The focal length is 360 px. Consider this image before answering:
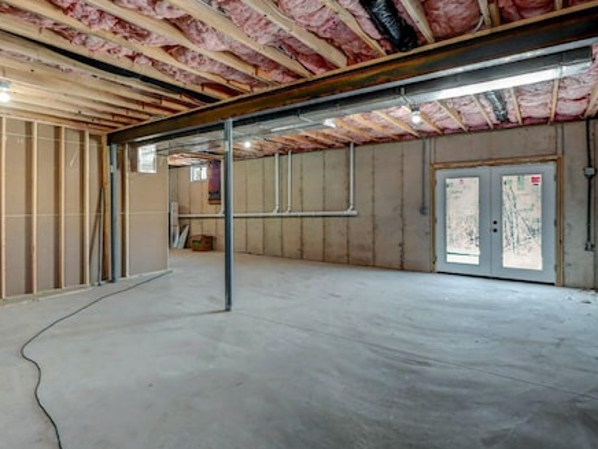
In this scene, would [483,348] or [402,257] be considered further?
[402,257]

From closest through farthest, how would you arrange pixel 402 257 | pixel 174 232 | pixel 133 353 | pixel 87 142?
pixel 133 353, pixel 87 142, pixel 402 257, pixel 174 232

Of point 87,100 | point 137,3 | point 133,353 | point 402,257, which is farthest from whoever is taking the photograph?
point 402,257

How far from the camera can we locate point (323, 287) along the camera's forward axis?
5.54 metres

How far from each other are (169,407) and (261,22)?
8.55 feet

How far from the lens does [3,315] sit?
152 inches

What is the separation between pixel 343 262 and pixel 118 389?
592 centimetres

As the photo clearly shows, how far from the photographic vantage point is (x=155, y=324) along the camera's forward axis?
12.1ft

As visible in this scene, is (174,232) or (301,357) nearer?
(301,357)

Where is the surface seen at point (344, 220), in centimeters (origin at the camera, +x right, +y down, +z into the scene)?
(92, -11, 784)

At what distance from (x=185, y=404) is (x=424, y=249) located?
5.61 meters

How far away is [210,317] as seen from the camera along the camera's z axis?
13.0 feet

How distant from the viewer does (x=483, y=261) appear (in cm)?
647

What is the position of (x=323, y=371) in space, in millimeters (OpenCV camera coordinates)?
(154, 1073, 2804)

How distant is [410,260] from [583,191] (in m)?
2.69

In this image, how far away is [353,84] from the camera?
3287 millimetres

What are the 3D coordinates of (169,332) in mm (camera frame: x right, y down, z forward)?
(-1271, 1042, 3459)

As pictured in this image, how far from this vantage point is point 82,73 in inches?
122

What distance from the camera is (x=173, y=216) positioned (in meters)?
10.5

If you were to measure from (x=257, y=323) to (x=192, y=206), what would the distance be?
733cm

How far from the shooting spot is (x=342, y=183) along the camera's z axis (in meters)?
7.82

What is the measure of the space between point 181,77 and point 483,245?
5.45 metres

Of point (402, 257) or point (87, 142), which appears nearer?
point (87, 142)
